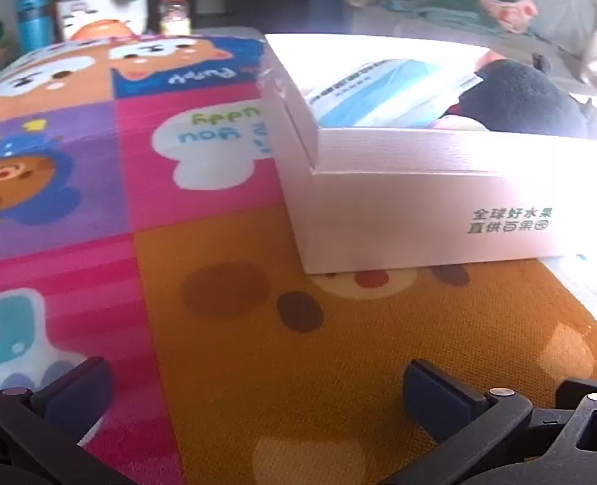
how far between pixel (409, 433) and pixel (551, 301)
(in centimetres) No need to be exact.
11 centimetres.
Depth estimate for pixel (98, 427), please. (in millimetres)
131 millimetres.
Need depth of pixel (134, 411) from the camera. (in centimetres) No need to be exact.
14 centimetres.
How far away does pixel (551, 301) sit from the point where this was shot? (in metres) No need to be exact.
0.19 metres.
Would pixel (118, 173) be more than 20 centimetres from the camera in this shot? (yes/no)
Yes.
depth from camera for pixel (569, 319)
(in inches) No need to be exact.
7 inches.
